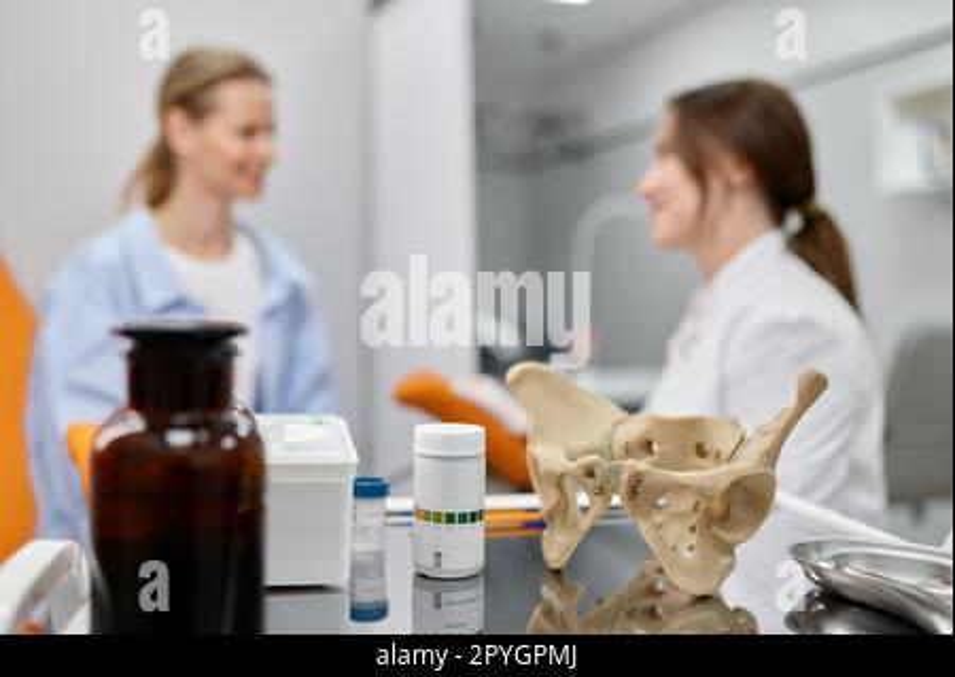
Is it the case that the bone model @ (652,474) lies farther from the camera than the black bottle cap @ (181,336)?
yep
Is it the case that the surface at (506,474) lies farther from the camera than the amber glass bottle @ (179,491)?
yep
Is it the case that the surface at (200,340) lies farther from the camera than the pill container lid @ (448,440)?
nope
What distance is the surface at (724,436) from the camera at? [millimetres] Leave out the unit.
988
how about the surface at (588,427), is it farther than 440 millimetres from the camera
yep
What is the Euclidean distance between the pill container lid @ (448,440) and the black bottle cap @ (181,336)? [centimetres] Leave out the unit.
23.3
